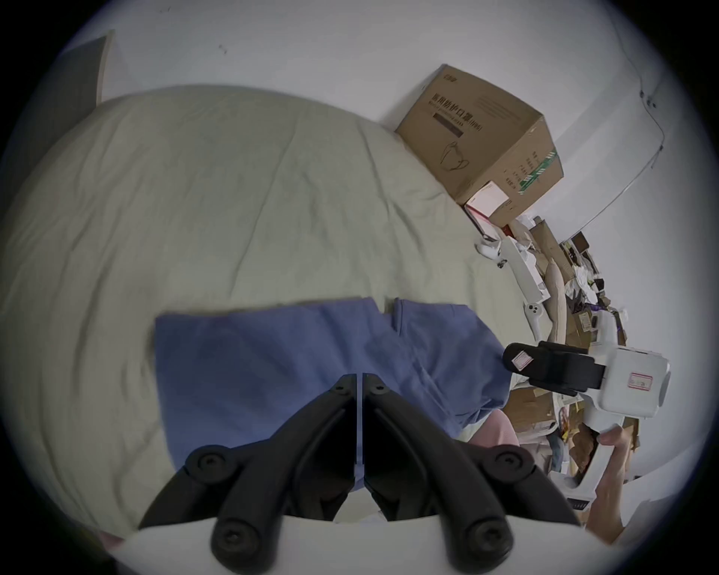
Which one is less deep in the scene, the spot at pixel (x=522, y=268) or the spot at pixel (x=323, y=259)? spot at pixel (x=323, y=259)
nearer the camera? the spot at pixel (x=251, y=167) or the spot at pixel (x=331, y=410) spot at pixel (x=331, y=410)
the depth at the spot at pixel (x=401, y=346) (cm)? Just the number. 22.8
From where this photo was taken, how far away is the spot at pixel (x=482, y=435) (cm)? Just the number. 24.3
